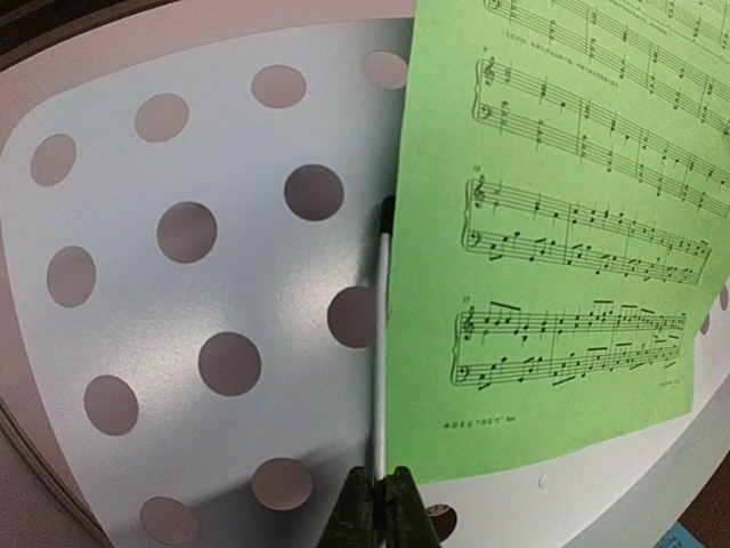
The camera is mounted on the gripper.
shallower of pixel (650,401) and pixel (343,72):
pixel (343,72)
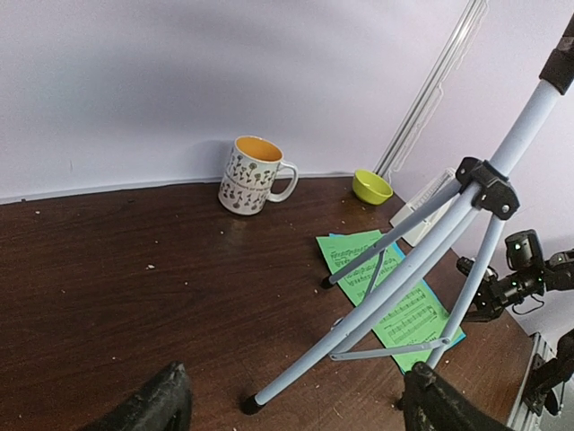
shallower of pixel (178,211) and pixel (256,124):
pixel (178,211)
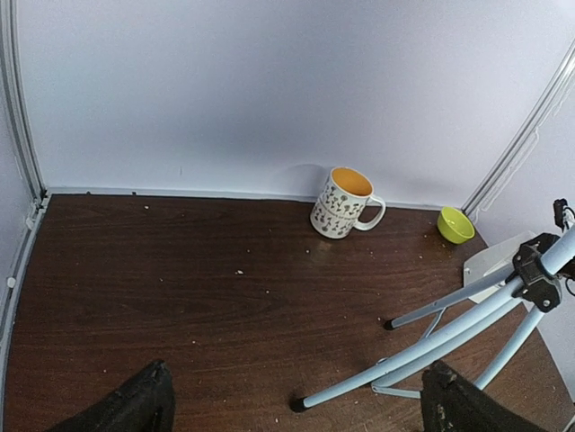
shallower of pixel (386,312) and pixel (532,121):
pixel (386,312)
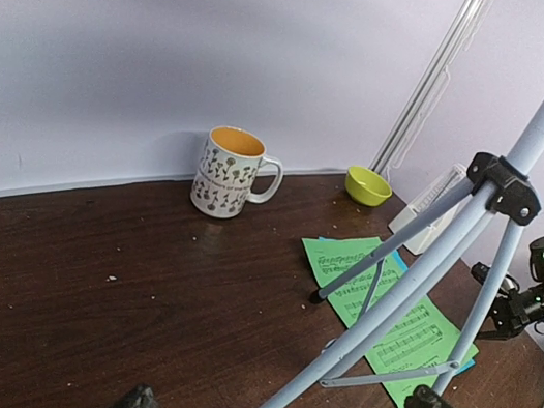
shallower of pixel (35,398) and pixel (94,208):
pixel (35,398)
